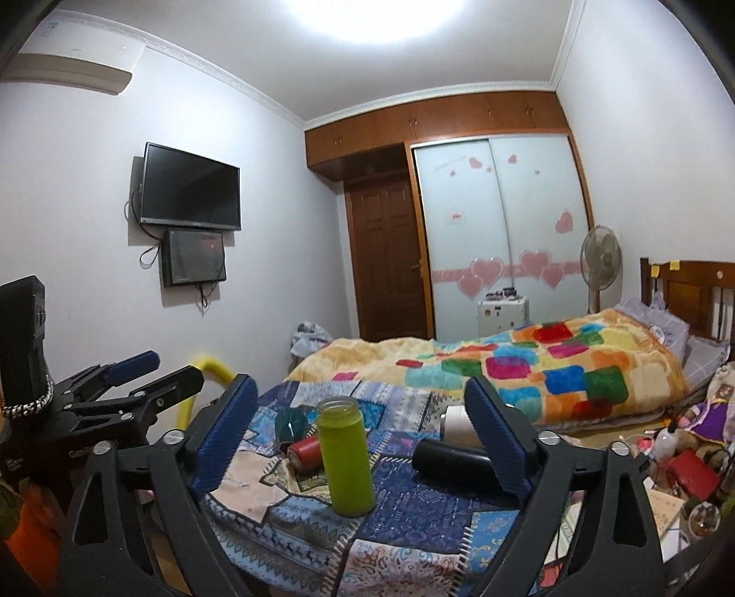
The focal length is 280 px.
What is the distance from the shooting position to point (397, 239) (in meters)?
3.00

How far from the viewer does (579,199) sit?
1720 mm

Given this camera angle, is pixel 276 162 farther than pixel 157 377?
Yes

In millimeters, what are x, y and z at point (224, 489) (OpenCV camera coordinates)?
(-230, 315, 369)

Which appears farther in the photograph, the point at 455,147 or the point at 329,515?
the point at 455,147

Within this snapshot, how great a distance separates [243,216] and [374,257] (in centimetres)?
167.6

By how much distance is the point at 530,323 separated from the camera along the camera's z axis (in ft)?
6.64

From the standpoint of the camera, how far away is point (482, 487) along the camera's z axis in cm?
32.4

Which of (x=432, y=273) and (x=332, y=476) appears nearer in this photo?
(x=332, y=476)

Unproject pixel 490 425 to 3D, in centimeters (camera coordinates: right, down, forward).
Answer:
(5.1, 4.7, 9.4)

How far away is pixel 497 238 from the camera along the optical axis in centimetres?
207.3

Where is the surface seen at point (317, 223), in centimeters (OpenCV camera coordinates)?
(-42.2, -82.3, 276.5)

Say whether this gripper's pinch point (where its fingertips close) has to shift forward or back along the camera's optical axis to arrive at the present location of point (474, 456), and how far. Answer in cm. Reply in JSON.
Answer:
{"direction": "forward", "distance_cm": 22.0}

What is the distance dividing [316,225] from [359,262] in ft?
2.33

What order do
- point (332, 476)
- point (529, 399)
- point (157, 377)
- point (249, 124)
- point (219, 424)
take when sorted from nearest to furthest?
point (219, 424), point (332, 476), point (529, 399), point (157, 377), point (249, 124)

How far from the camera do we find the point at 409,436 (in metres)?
0.55

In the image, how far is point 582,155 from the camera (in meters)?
1.58

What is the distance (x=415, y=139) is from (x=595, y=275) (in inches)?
72.13

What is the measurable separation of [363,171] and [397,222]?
0.69 meters

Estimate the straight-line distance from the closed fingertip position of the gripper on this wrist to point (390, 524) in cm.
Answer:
31.2

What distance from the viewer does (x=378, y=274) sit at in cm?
314.6

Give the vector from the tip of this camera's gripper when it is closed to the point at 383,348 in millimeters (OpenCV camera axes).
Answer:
(101, 150, 1086)

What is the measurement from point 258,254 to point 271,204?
1.510 ft

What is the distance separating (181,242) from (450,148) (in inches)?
85.80

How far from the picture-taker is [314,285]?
8.623 ft

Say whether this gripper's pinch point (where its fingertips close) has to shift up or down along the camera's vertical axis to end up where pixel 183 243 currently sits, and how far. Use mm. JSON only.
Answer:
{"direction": "up", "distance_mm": 352}

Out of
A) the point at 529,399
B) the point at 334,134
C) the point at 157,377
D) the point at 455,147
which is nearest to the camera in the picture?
the point at 529,399
